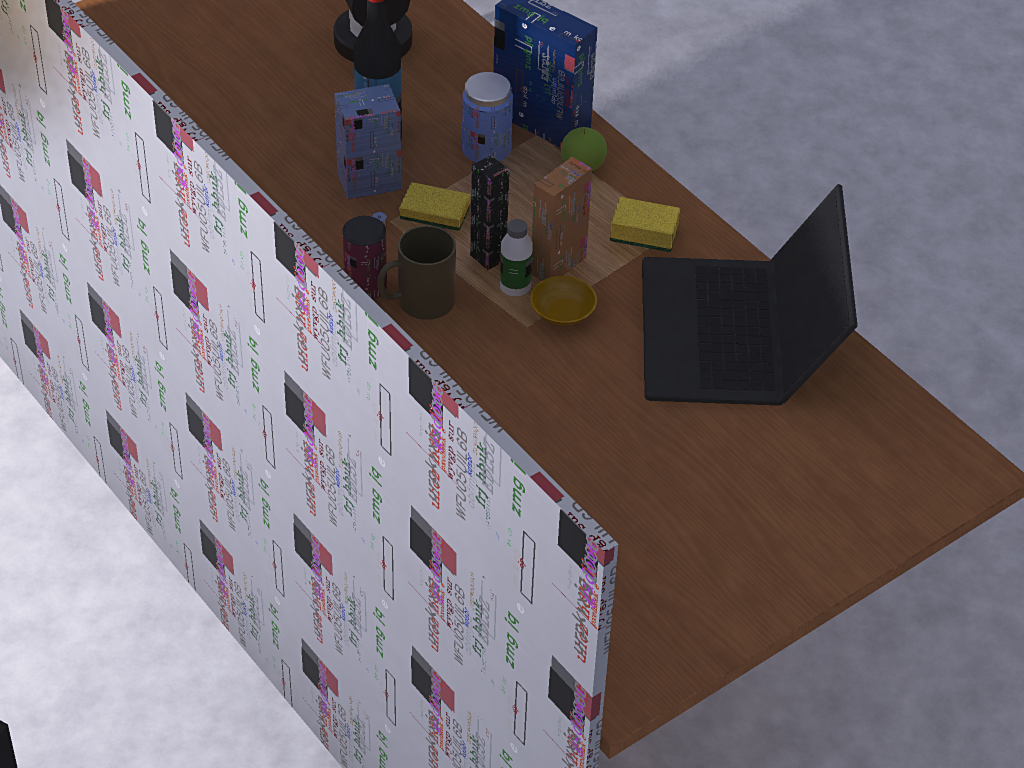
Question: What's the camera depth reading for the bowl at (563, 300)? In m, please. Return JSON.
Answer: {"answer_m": 3.6}

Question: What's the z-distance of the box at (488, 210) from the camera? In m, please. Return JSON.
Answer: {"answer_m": 3.5}

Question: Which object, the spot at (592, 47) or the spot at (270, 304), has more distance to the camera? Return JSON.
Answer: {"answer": "spot at (592, 47)"}

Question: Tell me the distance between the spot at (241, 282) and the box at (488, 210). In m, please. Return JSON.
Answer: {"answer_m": 0.5}

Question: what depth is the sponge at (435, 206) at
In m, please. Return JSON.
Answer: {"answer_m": 3.7}

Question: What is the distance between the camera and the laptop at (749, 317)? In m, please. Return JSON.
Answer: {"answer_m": 3.5}

